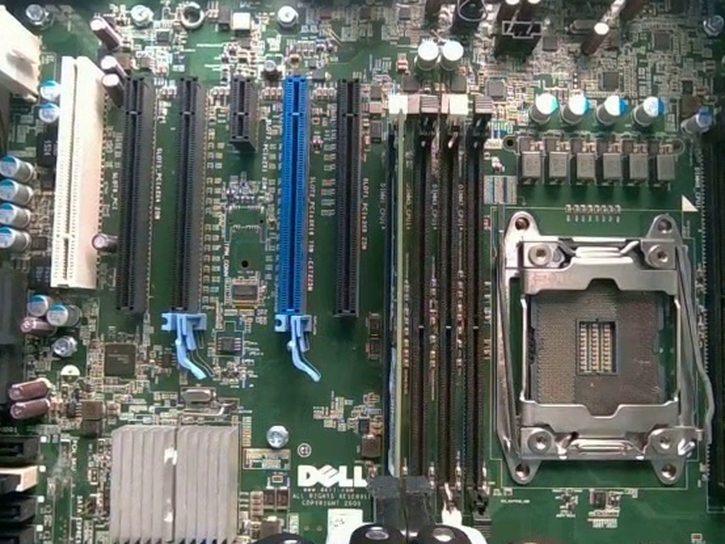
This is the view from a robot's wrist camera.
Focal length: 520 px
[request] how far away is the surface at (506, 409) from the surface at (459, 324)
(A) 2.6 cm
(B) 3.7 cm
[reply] (B)
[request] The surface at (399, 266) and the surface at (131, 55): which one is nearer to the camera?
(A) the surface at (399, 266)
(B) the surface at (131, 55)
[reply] (A)
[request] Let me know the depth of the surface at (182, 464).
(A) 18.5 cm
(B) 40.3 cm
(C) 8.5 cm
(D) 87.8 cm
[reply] (A)
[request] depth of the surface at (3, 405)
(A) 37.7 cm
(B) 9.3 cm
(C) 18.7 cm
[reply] (C)
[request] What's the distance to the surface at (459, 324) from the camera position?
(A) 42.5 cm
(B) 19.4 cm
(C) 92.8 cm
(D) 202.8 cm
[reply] (B)
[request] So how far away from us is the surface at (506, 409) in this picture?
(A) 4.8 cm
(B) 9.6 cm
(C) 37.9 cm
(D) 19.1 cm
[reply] (D)
